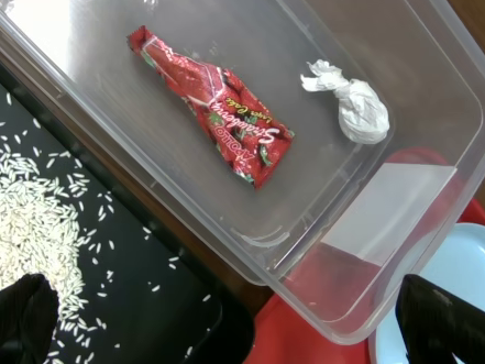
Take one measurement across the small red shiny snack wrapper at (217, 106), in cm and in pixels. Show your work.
Real size ≈ 13.5 cm
Opposite edges: (140, 29), (276, 165)
Size in the image = √((276 - 140)² + (165 - 29)²) = 192 px
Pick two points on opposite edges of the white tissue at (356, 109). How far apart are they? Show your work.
Real size ≈ 7.9 cm
Opposite edges: (315, 63), (383, 139)
Size in the image = √((383 - 315)² + (139 - 63)²) = 102 px
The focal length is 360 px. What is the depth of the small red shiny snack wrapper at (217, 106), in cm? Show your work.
Depth = focal length × real size / size in the image = 360 × 13.5 / 192 = 25.3 cm
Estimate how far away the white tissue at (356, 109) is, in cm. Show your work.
Depth = focal length × real size / size in the image = 360 × 7.9 / 102 = 27.9 cm
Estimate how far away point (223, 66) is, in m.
0.27
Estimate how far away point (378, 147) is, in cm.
29.7
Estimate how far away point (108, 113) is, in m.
0.24
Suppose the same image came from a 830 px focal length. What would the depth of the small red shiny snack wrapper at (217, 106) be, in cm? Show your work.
Depth = focal length × real size / size in the image = 830 × 13.5 / 192 = 58.4 cm
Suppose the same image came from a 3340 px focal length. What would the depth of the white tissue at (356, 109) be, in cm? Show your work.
Depth = focal length × real size / size in the image = 3340 × 7.9 / 102 = 258.7 cm
